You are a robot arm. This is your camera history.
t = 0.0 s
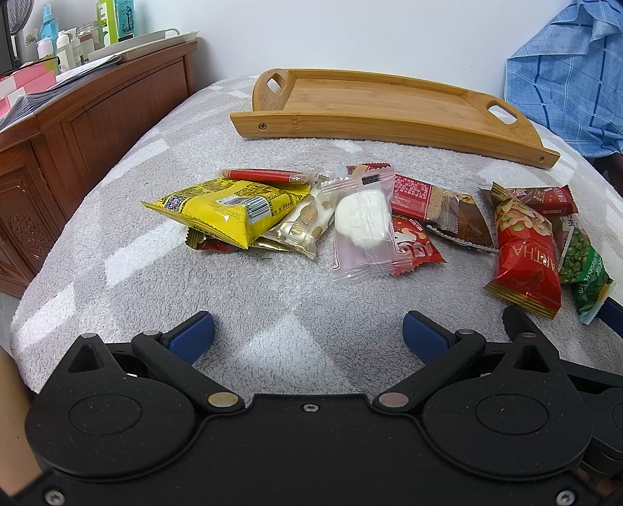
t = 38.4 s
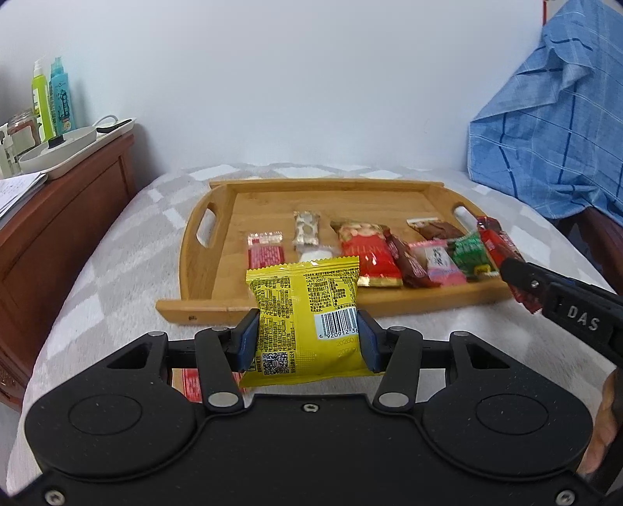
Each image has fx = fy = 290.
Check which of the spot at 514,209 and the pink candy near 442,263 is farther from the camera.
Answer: spot at 514,209
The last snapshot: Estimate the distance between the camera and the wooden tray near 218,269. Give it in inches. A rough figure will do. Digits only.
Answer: 11
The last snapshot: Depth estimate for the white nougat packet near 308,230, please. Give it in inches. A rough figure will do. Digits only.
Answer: 13
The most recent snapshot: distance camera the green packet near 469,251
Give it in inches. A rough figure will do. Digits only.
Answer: 11
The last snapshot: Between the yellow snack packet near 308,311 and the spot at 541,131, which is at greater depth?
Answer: spot at 541,131
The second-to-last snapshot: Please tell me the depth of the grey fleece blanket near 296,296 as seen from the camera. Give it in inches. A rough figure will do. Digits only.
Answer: 6
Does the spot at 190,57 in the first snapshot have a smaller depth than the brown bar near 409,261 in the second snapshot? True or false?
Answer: False
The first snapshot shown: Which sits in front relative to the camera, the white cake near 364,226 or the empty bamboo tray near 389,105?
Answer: white cake
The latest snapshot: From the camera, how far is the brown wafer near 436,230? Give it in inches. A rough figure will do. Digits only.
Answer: 13
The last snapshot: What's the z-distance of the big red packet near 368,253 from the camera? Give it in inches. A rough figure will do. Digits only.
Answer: 10
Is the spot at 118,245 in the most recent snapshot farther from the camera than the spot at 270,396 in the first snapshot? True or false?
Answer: True
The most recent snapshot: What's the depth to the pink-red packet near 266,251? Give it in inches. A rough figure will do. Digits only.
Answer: 12
